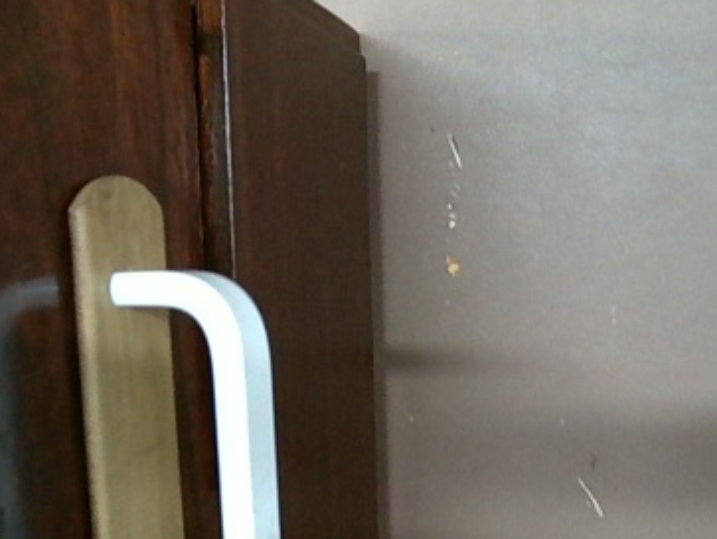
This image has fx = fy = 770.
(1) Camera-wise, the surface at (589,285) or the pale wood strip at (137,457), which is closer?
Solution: the pale wood strip at (137,457)
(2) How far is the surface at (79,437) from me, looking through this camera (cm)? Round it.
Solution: around 15 cm
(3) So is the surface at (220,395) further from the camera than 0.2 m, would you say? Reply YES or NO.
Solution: NO
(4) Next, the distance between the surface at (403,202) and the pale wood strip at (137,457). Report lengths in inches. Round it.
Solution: around 7 in
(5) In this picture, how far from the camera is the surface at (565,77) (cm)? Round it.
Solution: around 28 cm
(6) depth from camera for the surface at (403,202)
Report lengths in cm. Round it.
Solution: around 31 cm
